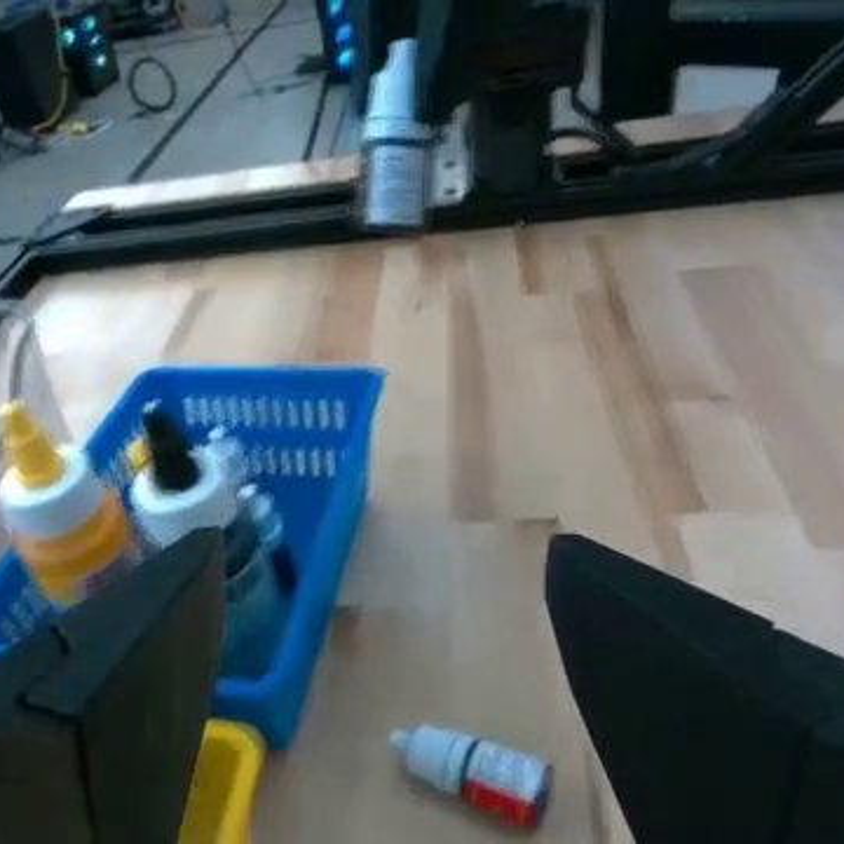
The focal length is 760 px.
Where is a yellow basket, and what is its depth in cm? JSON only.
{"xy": [230, 758], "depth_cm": 19.3}
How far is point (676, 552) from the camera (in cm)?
28.4
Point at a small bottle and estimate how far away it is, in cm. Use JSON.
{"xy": [460, 763], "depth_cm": 21.9}
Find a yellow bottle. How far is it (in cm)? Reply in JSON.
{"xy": [59, 505], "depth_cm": 22.1}
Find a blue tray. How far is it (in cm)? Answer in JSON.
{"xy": [294, 409], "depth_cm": 32.7}
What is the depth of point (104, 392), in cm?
44.5
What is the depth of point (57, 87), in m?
3.978
